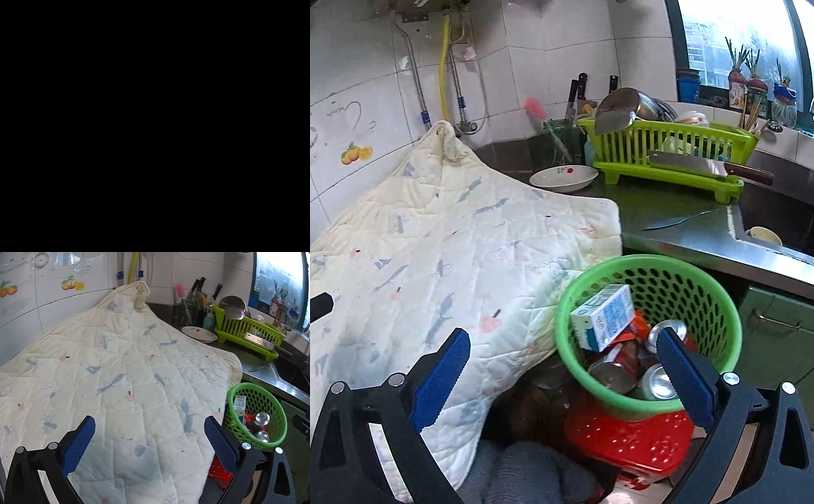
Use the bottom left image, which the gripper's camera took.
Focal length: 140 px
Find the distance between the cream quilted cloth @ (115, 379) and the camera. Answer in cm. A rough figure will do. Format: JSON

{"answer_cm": 35}

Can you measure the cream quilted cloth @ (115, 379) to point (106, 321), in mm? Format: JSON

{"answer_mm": 237}

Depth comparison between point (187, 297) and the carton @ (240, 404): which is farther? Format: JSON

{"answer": "point (187, 297)"}

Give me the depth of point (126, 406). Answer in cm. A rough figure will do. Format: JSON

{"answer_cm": 29}

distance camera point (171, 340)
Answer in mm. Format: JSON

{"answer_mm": 533}

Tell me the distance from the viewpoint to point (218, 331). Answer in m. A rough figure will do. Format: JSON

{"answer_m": 0.60}

